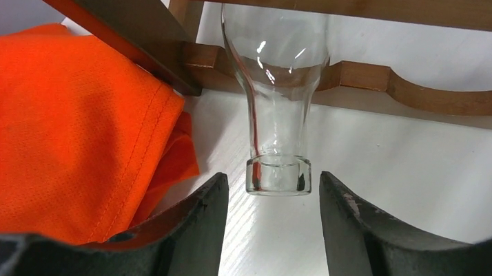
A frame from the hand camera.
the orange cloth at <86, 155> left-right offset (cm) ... 9.0 to the left
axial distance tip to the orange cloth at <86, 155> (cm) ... 0.6
